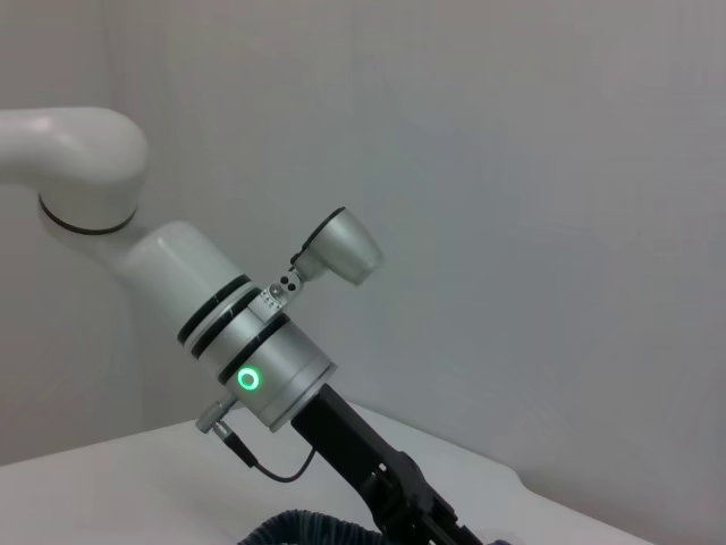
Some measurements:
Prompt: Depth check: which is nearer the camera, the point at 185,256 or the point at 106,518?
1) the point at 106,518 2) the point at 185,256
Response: 2

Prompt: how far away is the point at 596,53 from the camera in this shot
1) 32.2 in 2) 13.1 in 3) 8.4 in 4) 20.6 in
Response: 4

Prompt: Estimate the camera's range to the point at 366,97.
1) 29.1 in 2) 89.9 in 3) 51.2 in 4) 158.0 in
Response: 1

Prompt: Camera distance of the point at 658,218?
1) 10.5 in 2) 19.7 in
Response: 2

